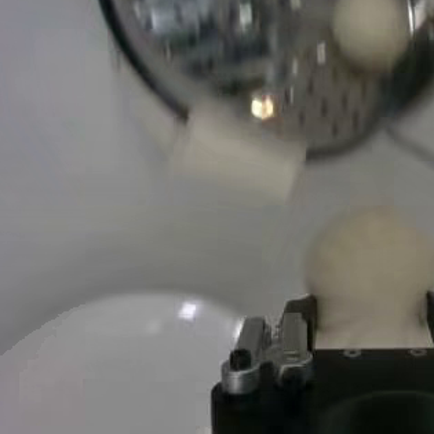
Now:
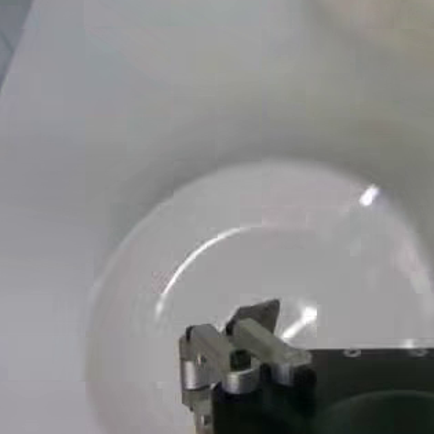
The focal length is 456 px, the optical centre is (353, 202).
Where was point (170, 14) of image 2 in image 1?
[8, 158]
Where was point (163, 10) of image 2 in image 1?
[0, 155]
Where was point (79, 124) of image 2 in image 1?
out of view
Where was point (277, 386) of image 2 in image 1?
on the gripper
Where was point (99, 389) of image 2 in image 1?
out of view
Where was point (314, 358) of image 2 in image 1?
on the gripper
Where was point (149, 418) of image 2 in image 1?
out of view
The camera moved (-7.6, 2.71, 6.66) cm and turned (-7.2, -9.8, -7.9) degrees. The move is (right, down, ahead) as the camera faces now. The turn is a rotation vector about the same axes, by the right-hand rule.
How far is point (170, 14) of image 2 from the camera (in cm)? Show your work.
In image 1: (8, 158)
Lens distortion: too large to triangulate
Estimated depth ≈ 38.6 cm
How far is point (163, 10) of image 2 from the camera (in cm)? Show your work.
In image 1: (0, 155)
Lens distortion: too large to triangulate
Estimated depth ≈ 38.5 cm
